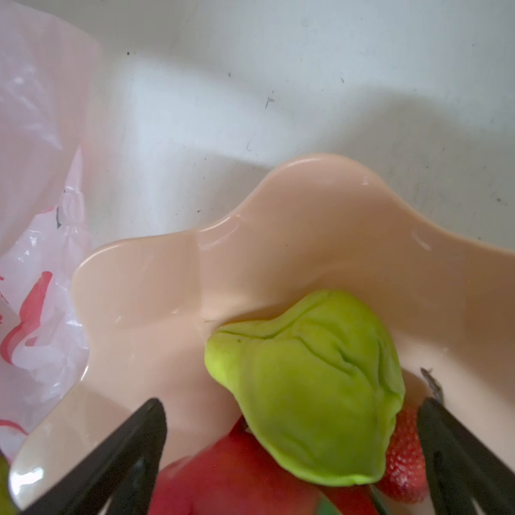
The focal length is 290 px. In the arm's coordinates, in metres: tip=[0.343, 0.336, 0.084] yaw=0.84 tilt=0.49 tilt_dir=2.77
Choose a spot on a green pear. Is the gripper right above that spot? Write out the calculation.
Green pear: at (308, 367)
Spot straight below the gripper: (286, 415)
Gap right in the image ≈ 0.007 m
Gap up in the image ≈ 0.013 m
Image right, in the arm's axes = (cos(yaw), sin(yaw)) = (cos(0.84), sin(0.84)) = (0.667, 0.745)
Image up, in the arm's axes = (-sin(yaw), cos(yaw)) = (-0.745, 0.667)
Move = gap right × image right + gap up × image up = 0.007 × (0.667, 0.745) + 0.013 × (-0.745, 0.667) = (-0.005, 0.014) m
New position = tip + move = (0.343, 0.336) + (-0.005, 0.014) = (0.338, 0.350) m
Distance to move = √((-0.005)² + 0.014²) = 0.015 m
Lined up (within 0.02 m)? 0.015 < 0.02, so yes
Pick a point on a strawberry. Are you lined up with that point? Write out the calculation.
Strawberry: at (402, 483)
Spot straight below the gripper: (286, 415)
Gap right in the image ≈ 0.044 m
Gap up in the image ≈ -0.043 m
Image right, in the arm's axes = (cos(yaw), sin(yaw)) = (cos(0.84), sin(0.84)) = (0.667, 0.745)
Image up, in the arm's axes = (-sin(yaw), cos(yaw)) = (-0.745, 0.667)
Move = gap right × image right + gap up × image up = 0.044 × (0.667, 0.745) + (-0.043) × (-0.745, 0.667) = (0.061, 0.004) m
New position = tip + move = (0.343, 0.336) + (0.061, 0.004) = (0.404, 0.340) m
Distance to move = √(0.061² + 0.004²) = 0.061 m
Lined up (within 0.02 m)? 0.061 ≥ 0.02, so no
